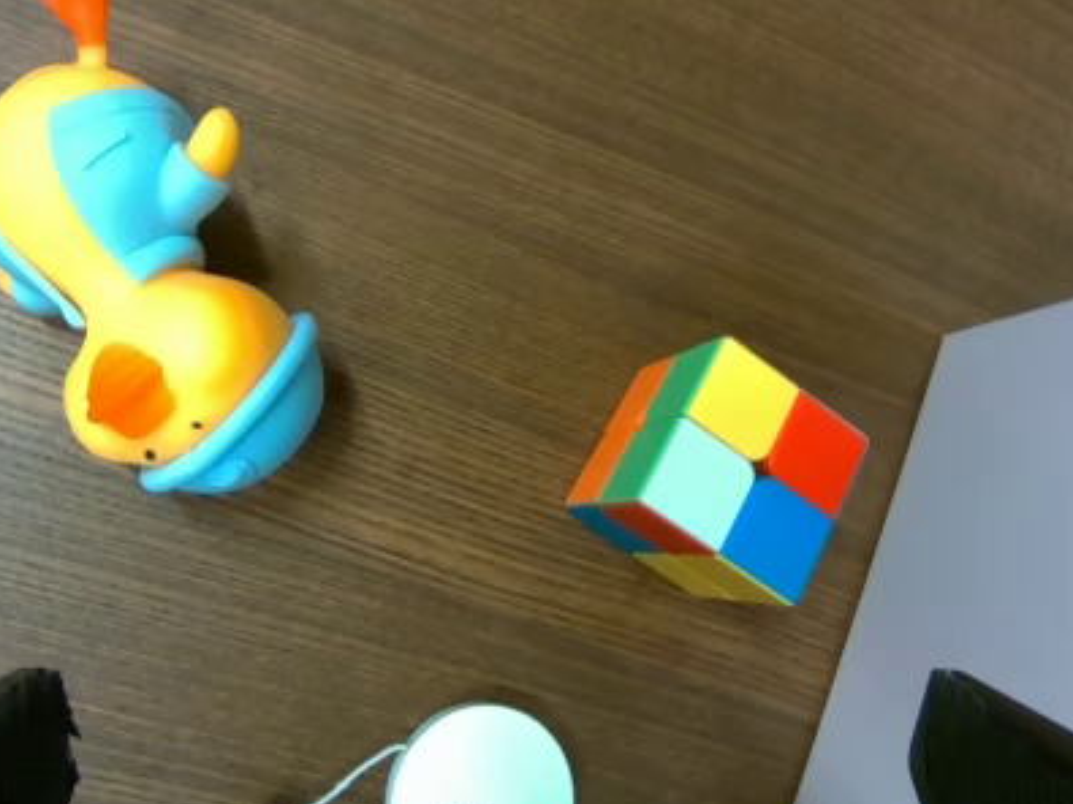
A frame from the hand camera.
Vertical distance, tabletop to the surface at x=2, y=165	4.3 centimeters.
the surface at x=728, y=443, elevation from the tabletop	5.0 centimeters.
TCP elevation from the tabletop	14.6 centimeters.
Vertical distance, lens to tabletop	24.1 centimeters.
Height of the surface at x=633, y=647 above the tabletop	0.0 centimeters.
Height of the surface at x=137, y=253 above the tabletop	4.5 centimeters.
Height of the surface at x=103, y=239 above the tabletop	4.6 centimeters.
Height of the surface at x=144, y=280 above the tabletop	4.4 centimeters.
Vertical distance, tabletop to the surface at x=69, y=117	5.1 centimeters.
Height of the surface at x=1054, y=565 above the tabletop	7.1 centimeters.
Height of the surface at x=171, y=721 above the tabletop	0.0 centimeters.
